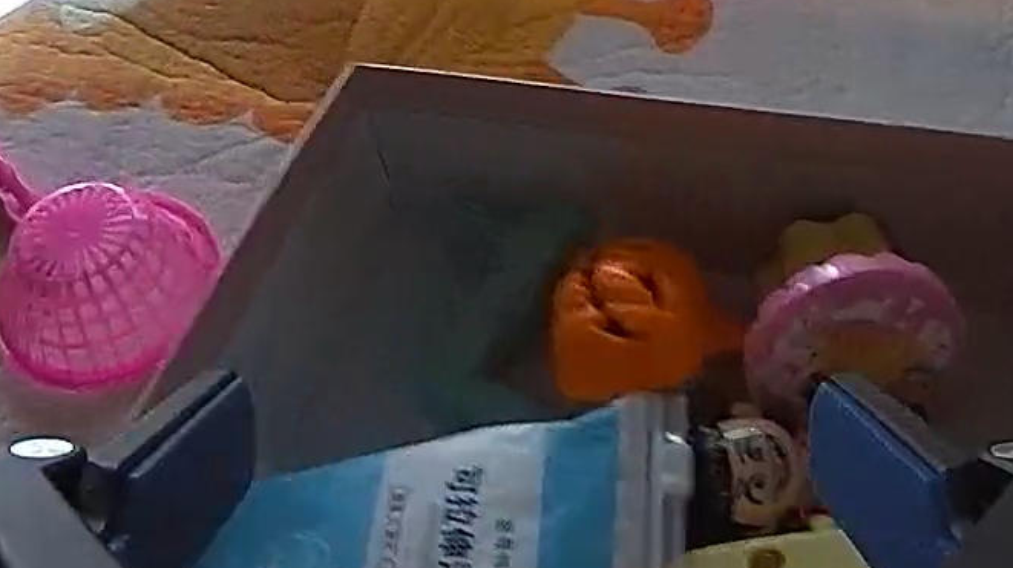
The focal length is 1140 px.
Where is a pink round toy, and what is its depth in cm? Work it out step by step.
Location: (851, 326)
Edge pixels: (744, 364), (951, 294)
Size in the image = √((951 − 744)² + (364 − 294)²) = 219 px
Real size ≈ 5.2 cm
Distance from the camera = focal length × real size / size in the image = 1140 × 5.2 / 219 = 27.1 cm
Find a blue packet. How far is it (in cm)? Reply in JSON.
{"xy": [422, 556], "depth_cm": 22.1}
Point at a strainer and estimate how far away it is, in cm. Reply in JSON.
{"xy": [100, 280], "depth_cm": 32.3}
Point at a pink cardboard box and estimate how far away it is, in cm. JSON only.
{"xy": [667, 143], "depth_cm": 29.4}
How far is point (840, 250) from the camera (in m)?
0.28
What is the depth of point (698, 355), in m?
0.27
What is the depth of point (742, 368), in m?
0.27
